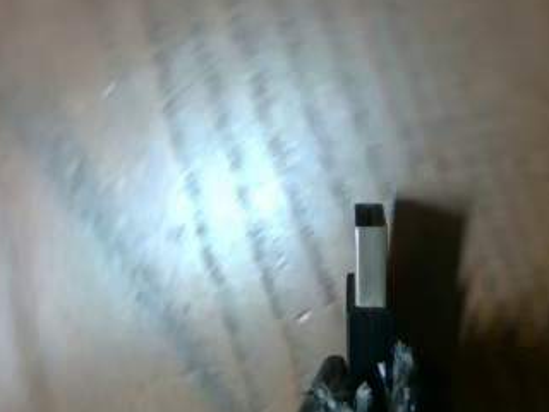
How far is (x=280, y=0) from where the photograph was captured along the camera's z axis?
0.097 metres

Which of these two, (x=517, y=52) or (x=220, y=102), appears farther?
(x=220, y=102)

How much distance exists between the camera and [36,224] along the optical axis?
12.7 cm

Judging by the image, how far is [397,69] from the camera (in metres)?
0.089

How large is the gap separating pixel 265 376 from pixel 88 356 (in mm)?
42

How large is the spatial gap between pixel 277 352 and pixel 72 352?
49mm

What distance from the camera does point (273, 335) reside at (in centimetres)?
10.6

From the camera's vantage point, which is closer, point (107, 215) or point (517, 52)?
point (517, 52)

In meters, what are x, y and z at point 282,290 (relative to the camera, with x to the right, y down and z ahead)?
(0.002, 0.016, 0.104)

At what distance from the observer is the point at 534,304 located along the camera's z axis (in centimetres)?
8.4

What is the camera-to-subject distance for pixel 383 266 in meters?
0.089

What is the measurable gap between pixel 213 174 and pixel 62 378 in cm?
6.1

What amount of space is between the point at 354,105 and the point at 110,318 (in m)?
0.068

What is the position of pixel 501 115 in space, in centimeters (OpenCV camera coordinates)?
(3.6, -1.4, 8.3)

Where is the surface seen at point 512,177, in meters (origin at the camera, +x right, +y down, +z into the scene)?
(0.038, -0.005, 0.084)

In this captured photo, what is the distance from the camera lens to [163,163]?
11.1 centimetres

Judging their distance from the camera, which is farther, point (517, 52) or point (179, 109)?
point (179, 109)

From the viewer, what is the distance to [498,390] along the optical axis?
8.8cm

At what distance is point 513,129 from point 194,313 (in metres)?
0.069

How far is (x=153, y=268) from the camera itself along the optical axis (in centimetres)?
11.5

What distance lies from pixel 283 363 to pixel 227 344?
1.2cm
